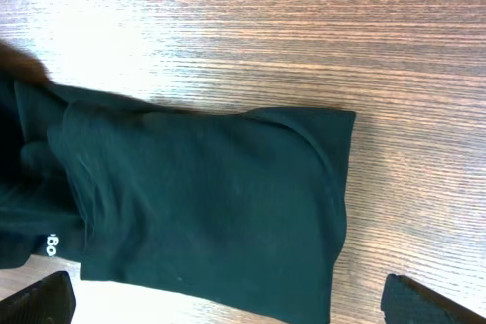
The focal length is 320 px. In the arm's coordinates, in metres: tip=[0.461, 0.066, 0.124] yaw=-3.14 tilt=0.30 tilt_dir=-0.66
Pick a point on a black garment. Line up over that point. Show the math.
Black garment: pixel (196, 212)
Going straight down, the gripper lands at: (278, 185)
Offset right in the picture ~ -0.052 m
Offset up in the picture ~ -0.021 m
Picture right, in the arm's axes = (cos(yaw), sin(yaw)) = (cos(-3.14), sin(-3.14)) = (-1.000, -0.002)
Picture up, in the arm's axes = (-sin(yaw), cos(yaw)) = (0.002, -1.000)
Move = offset right * picture right + offset up * picture up = -0.052 * (-1.000, -0.002) + (-0.021) * (0.002, -1.000) = (0.052, 0.021) m
Target = tip + move = (0.461, 0.066) + (0.052, 0.021) = (0.513, 0.087) m
Length of the move = sqrt(0.052**2 + 0.021**2) = 0.056 m
Lined up before the move (within 0.02 m)? 0.056 >= 0.02, so no
